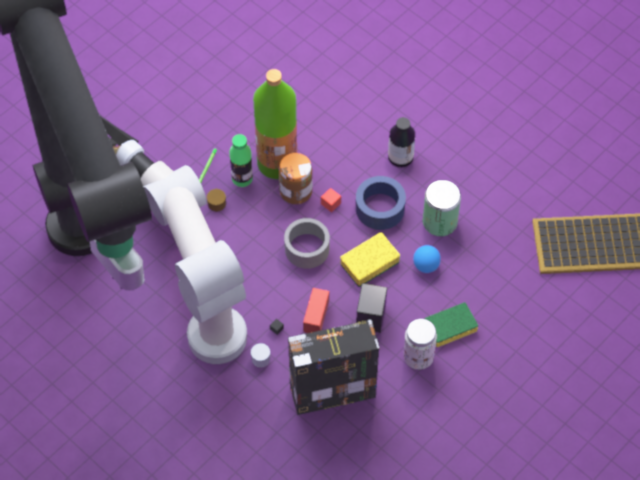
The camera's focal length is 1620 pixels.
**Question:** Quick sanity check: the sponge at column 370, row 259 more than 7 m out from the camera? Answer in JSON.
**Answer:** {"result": false}

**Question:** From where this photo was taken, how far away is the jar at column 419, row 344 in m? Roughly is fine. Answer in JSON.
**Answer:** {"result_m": 3.2}

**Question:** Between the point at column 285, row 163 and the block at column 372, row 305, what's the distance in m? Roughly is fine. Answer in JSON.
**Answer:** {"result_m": 0.4}

